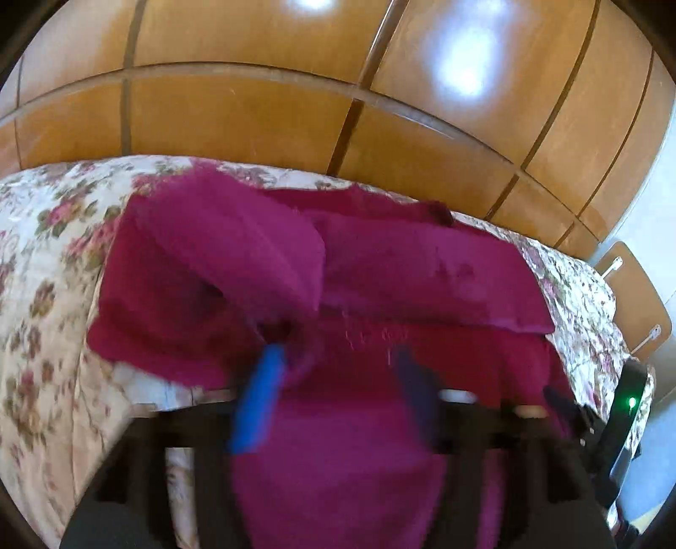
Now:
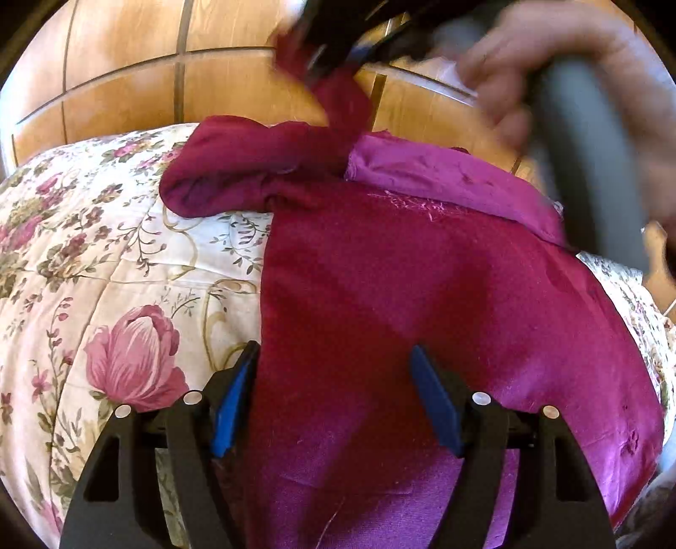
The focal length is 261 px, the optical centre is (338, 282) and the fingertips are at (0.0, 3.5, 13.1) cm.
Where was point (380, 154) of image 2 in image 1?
[343, 252]
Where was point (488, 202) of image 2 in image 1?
[460, 311]
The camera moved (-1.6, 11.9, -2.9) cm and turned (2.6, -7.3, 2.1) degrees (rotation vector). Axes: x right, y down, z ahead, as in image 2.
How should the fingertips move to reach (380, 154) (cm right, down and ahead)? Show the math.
Match in image 1: (343, 252)
Lens distortion: too large to triangulate
Depth by eye ≈ 24.6 cm
Right of the camera ≈ 4.3 cm
Down from the camera ≈ -13.4 cm
Offset = (right, down, depth) - fingertips = (4.3, -13.4, 24.6) - (0.0, 3.5, 13.1) = (4.3, -16.9, 11.5) cm
Between the fingers? no
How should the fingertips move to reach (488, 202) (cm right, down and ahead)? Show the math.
Match in image 1: (460, 311)
Lens distortion: too large to triangulate
Depth by eye ≈ 23.5 cm
Right of the camera ≈ 16.0 cm
Down from the camera ≈ -8.5 cm
Offset = (right, down, depth) - fingertips = (16.0, -8.5, 23.5) - (0.0, 3.5, 13.1) = (16.0, -12.0, 10.4) cm
Between the fingers? no
